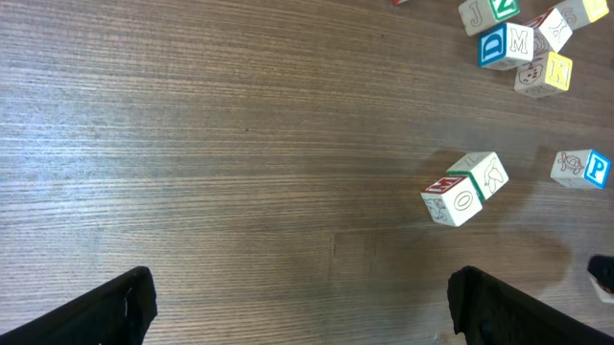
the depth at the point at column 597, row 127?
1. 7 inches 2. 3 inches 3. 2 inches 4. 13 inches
4

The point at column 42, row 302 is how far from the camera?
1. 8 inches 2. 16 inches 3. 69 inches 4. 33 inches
1

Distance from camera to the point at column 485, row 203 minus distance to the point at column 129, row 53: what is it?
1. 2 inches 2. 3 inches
2

